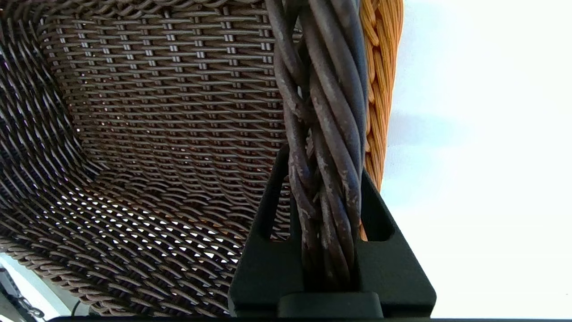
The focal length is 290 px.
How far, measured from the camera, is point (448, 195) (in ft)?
0.86

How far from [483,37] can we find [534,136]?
0.279ft

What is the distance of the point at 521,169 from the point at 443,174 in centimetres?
5.5

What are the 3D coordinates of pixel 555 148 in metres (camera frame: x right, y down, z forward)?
(0.203, -0.011, 0.217)

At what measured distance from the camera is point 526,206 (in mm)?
241

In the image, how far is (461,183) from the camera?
25.3cm

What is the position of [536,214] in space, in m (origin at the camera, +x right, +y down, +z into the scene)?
(0.210, 0.043, 0.240)

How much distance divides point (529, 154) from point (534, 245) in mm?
87

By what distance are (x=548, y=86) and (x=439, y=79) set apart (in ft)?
0.23

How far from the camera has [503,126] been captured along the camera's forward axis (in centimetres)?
22.3

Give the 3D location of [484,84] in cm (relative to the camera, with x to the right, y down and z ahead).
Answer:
(15.0, -5.9, 21.6)

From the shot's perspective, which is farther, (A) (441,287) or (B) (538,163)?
(A) (441,287)

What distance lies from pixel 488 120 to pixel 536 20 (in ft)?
0.23

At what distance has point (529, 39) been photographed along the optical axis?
0.20 metres

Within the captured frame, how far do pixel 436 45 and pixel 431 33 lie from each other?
0.01 metres

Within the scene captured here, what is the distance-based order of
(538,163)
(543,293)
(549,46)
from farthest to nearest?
(543,293)
(538,163)
(549,46)

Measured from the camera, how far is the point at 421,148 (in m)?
0.25

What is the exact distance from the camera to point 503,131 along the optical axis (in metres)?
0.23

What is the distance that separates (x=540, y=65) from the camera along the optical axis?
0.656ft

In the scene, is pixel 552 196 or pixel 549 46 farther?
pixel 552 196

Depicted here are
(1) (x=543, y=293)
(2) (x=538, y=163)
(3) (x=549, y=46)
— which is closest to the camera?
(3) (x=549, y=46)

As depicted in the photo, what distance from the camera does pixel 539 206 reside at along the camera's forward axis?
0.777 feet

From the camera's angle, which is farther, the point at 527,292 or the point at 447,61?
the point at 527,292
